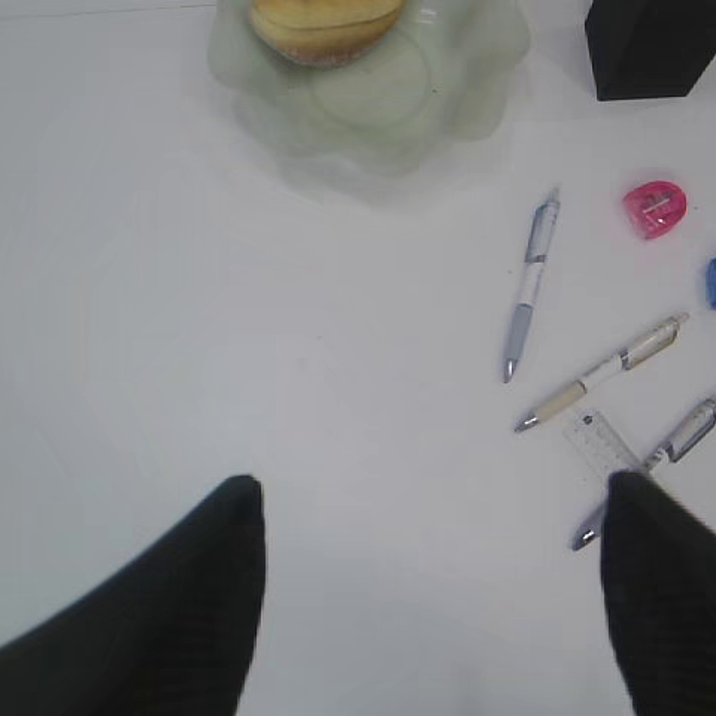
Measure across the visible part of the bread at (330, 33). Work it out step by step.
True span ≈ 9.2 cm
Edge pixels: (258, 33), (385, 33)
Span in pixels = 385 - 258 = 127 px
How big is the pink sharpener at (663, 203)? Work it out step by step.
True span ≈ 3.9 cm
Edge pixels: (633, 221), (682, 193)
Span in pixels = sqrt((682 - 633)^2 + (221 - 193)^2) = 56 px
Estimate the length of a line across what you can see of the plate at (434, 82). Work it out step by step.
True span ≈ 19.5 cm
Edge pixels: (221, 82), (509, 82)
Span in pixels = 509 - 221 = 288 px
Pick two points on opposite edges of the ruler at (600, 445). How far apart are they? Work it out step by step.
True span ≈ 2.7 cm
Edge pixels: (584, 458), (616, 434)
Span in pixels = sqrt((616 - 584)^2 + (458 - 434)^2) = 40 px
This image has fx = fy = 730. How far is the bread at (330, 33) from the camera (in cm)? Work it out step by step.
Depth = focal length * true span / span in pixels = 730 * 9.2 / 127 = 52.9 cm
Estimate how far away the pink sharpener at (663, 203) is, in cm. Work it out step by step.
Depth = focal length * true span / span in pixels = 730 * 3.9 / 56 = 50.8 cm
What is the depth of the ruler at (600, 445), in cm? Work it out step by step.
Depth = focal length * true span / span in pixels = 730 * 2.7 / 40 = 49.3 cm
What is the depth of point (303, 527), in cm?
46.1
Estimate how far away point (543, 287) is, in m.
0.515
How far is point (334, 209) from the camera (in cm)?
52.1
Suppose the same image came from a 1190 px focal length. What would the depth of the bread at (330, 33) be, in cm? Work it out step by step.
Depth = focal length * true span / span in pixels = 1190 * 9.2 / 127 = 86.2 cm
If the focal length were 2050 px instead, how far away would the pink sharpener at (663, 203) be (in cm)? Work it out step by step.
Depth = focal length * true span / span in pixels = 2050 * 3.9 / 56 = 142.8 cm
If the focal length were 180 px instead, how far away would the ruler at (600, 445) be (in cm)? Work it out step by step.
Depth = focal length * true span / span in pixels = 180 * 2.7 / 40 = 12.2 cm
